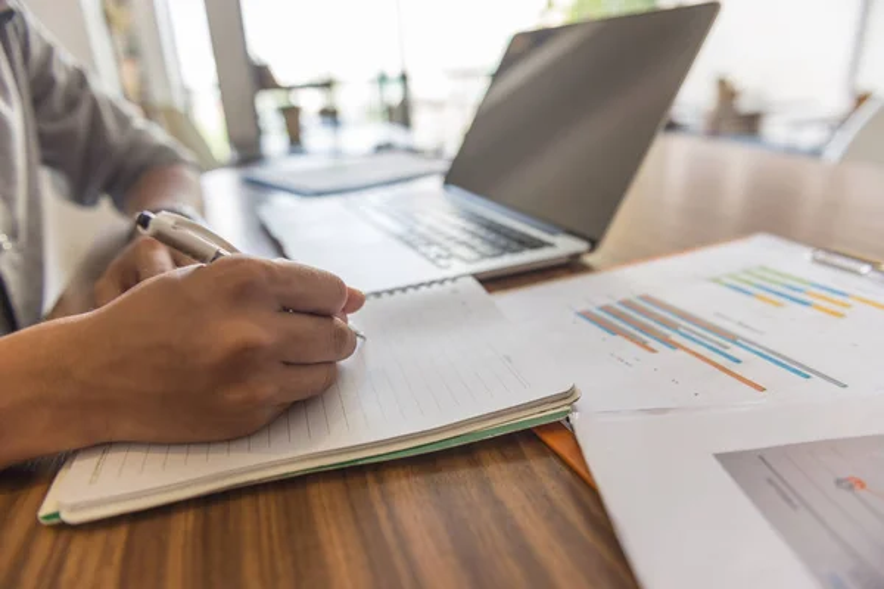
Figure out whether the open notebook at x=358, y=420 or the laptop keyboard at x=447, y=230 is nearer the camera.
The open notebook.

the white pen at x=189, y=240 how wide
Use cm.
1.4cm.

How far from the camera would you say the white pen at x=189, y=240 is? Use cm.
30.3cm.

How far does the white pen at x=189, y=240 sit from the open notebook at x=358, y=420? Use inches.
4.2in.

